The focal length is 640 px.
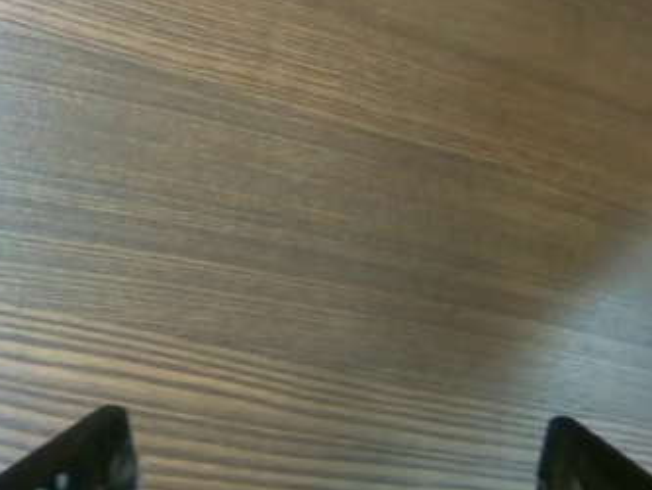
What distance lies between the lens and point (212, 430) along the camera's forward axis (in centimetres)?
30.5

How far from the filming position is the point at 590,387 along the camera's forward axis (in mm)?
362

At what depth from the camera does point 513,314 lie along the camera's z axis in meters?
0.35

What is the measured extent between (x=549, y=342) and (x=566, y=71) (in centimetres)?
15.3

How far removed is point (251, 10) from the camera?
0.30 m

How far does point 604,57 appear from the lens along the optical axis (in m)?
0.36

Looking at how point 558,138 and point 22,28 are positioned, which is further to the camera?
point 558,138

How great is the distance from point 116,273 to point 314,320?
0.314ft

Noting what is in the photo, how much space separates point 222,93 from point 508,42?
0.16m

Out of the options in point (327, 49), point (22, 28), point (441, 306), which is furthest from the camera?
point (441, 306)

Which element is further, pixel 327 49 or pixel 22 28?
pixel 327 49

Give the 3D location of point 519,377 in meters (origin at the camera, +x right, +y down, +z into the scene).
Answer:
(0.107, 0.072, 0.349)

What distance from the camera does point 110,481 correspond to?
8.9cm

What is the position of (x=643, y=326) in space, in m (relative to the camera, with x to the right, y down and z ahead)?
(0.188, 0.048, 0.370)

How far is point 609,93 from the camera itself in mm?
360

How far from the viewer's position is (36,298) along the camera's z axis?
0.927ft

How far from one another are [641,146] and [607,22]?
0.07 meters

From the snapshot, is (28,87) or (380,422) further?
(380,422)

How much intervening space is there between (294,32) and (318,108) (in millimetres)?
39

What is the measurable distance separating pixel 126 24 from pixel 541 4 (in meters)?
0.22

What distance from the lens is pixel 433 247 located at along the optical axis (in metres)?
0.33

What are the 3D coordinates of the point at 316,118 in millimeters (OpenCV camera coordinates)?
(-5, -63, 314)

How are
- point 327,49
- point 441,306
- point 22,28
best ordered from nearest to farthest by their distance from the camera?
1. point 22,28
2. point 327,49
3. point 441,306
